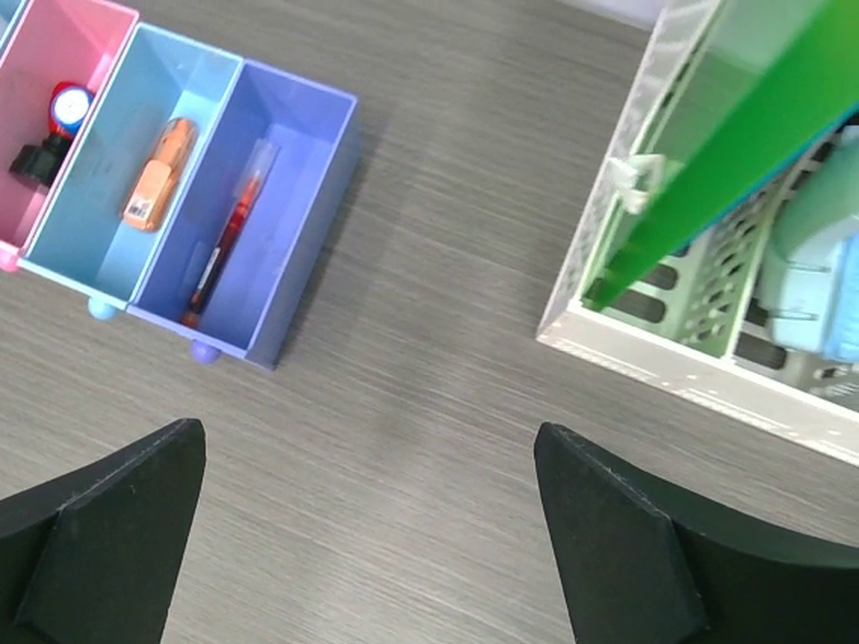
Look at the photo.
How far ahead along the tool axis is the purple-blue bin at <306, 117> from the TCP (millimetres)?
Approx. 291 mm.
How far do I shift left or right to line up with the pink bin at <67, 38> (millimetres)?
211 mm to the left or so.
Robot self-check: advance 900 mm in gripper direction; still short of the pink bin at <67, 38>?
No.
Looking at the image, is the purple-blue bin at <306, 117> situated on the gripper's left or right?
Left.
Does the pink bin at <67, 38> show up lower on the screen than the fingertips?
No.
